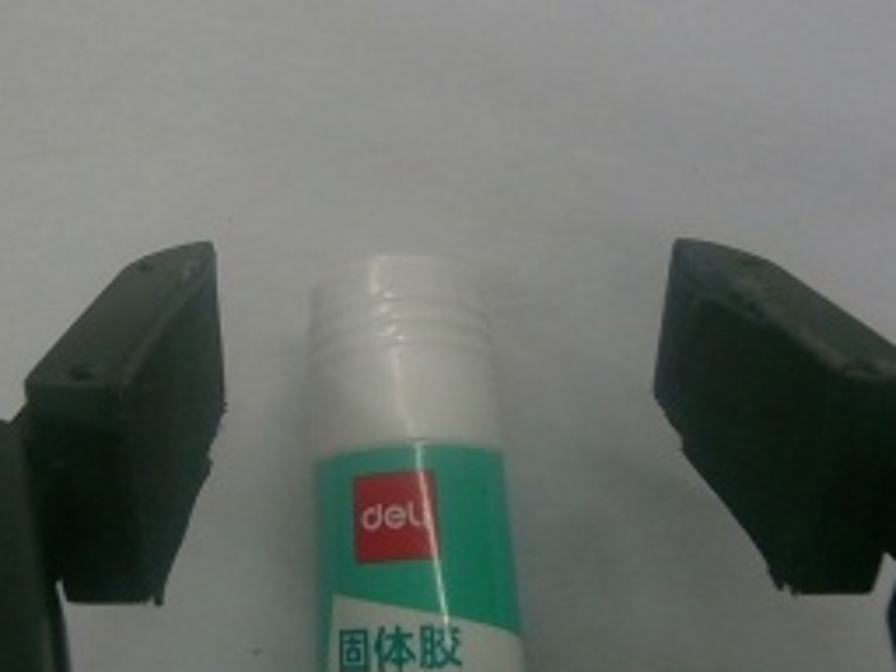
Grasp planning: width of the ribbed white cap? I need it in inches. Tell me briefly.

Something like 0.9 inches.

